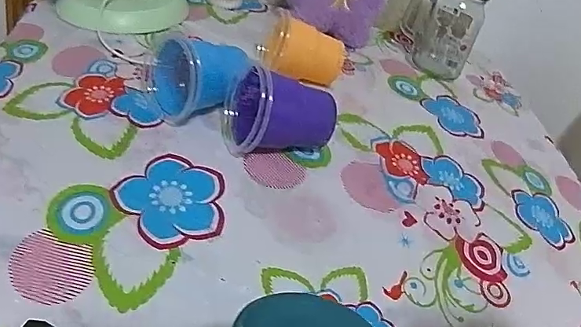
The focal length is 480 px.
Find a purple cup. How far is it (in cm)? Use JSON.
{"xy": [272, 112], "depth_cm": 36.9}
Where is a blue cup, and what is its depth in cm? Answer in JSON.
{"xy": [194, 76], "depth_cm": 38.3}
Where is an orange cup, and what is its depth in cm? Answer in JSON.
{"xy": [294, 48], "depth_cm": 47.7}
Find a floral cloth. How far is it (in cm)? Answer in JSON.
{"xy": [442, 218], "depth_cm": 40.3}
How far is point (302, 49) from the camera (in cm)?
48.1
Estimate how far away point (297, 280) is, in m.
0.322
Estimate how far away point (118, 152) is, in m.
0.379
